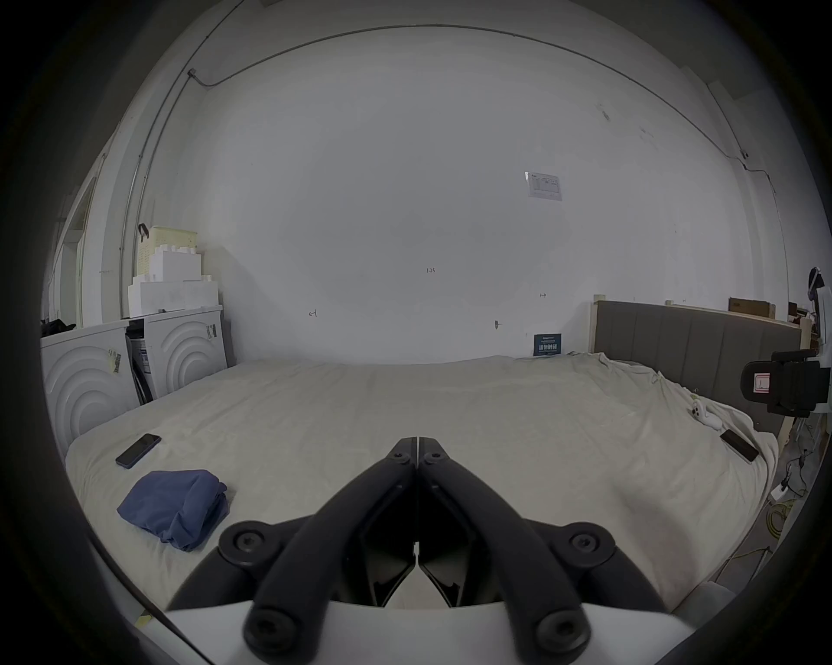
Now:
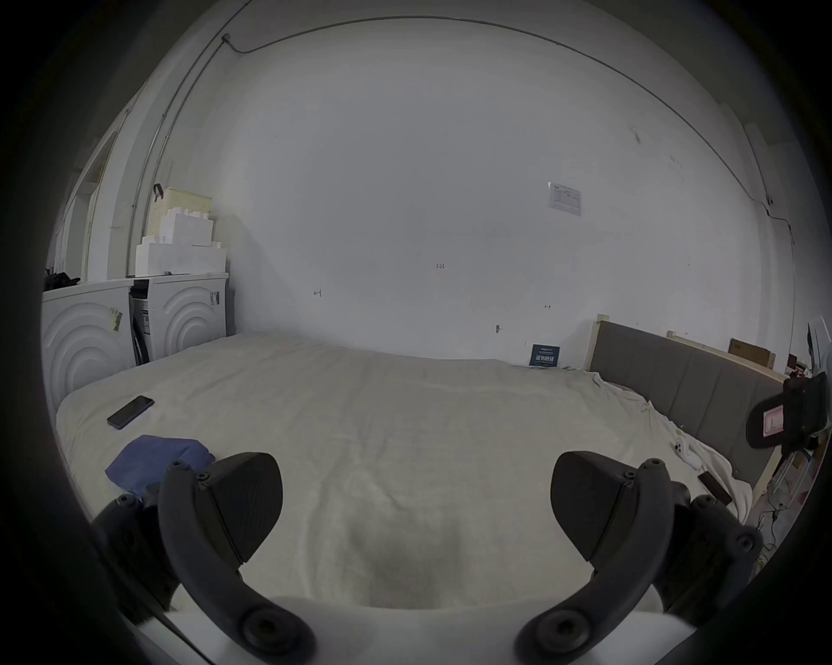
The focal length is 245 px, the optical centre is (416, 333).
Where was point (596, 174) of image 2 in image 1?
[571, 157]
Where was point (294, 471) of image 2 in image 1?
[309, 490]
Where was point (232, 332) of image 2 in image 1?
[232, 363]
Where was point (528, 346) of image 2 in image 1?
[529, 337]
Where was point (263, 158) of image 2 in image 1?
[242, 187]
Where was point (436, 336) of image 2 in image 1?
[436, 340]
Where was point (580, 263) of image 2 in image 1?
[569, 248]
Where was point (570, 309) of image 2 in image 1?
[566, 294]
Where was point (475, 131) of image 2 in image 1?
[445, 133]
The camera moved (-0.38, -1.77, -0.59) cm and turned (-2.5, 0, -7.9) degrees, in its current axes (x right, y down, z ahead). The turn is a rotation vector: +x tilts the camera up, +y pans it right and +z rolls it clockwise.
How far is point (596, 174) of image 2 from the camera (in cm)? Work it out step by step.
Same point in image 1: (571, 157)
Lens distortion: too large to triangulate
Depth ≈ 102.5 cm
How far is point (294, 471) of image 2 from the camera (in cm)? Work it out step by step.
Same point in image 1: (309, 490)
Lens distortion: too large to triangulate
Depth ≈ 37.3 cm
